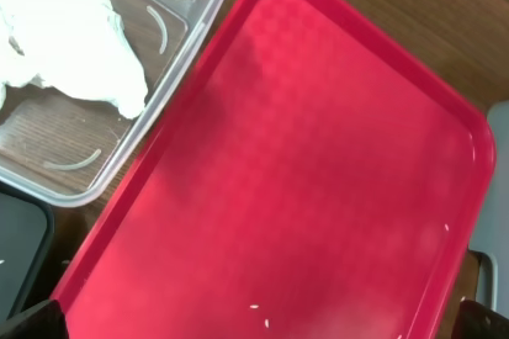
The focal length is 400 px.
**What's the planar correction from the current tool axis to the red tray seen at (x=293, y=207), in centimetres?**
2.6 centimetres to the right / 9.8 centimetres down

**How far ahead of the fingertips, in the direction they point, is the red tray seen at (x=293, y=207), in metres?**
0.223 metres

